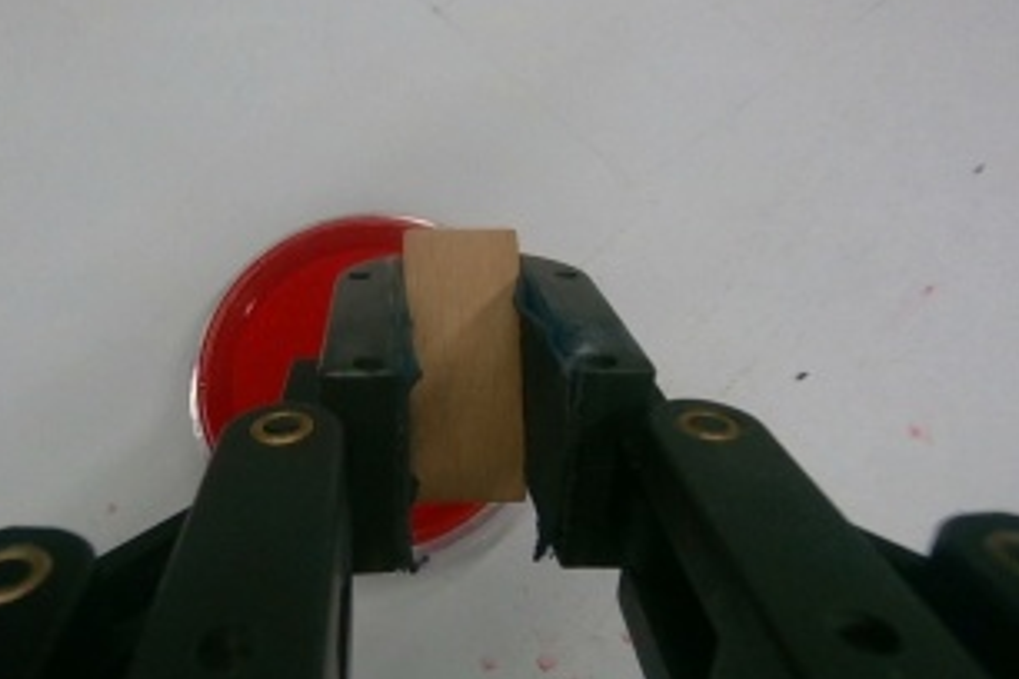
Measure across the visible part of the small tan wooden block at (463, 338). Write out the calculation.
True size ≈ 3.9 cm
Endpoints: (460, 229), (468, 499)
Size in pixels = √((468 - 460)² + (499 - 229)²) = 270 px
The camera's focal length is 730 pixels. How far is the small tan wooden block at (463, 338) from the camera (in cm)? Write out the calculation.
Depth = focal length × true size / size in pixels = 730 × 3.9 / 270 = 10.5 cm
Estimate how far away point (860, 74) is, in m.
0.196
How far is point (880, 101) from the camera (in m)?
0.194
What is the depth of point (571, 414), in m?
0.084
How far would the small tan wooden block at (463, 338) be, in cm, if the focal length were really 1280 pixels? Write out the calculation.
Depth = focal length × true size / size in pixels = 1280 × 3.9 / 270 = 18.5 cm
